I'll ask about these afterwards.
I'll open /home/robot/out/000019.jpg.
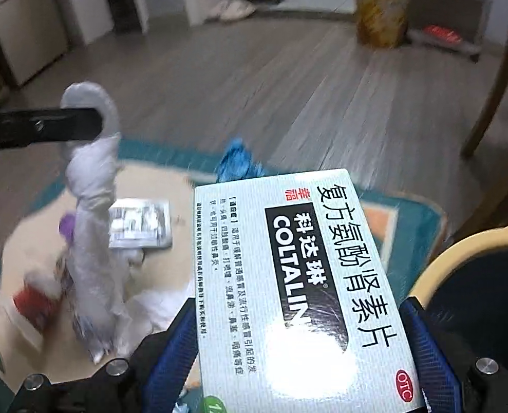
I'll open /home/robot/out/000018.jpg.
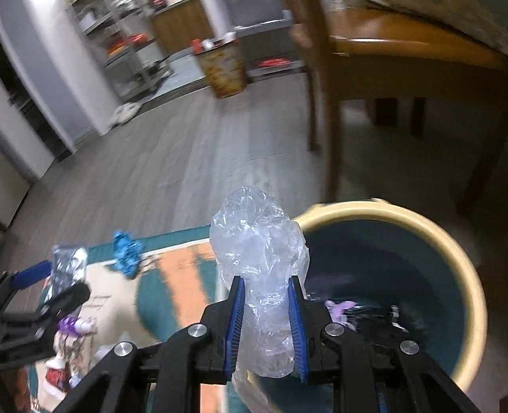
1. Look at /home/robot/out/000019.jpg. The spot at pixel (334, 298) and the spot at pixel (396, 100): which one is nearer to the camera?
spot at pixel (334, 298)
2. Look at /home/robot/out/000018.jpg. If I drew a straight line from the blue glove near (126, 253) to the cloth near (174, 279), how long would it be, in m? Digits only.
0.089
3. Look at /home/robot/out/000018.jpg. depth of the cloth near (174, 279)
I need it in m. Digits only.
0.302
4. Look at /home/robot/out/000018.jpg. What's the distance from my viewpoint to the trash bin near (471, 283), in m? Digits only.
0.157
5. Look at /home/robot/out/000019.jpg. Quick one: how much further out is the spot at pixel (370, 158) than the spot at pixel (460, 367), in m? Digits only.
0.611
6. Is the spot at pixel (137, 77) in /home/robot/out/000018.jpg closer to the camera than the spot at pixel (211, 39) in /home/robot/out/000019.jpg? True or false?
False
